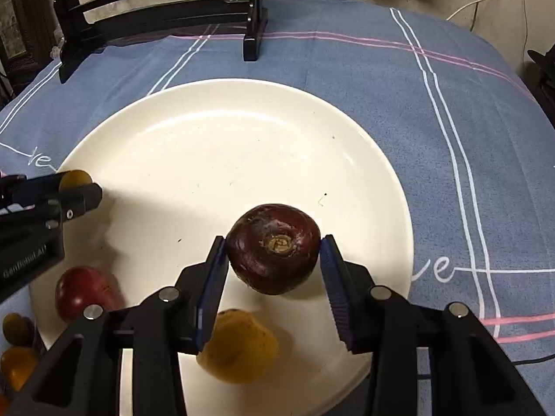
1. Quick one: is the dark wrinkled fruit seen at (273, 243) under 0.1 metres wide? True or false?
True
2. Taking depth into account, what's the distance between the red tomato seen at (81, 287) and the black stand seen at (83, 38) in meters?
0.464 metres
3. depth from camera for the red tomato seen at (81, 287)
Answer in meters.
0.107 metres
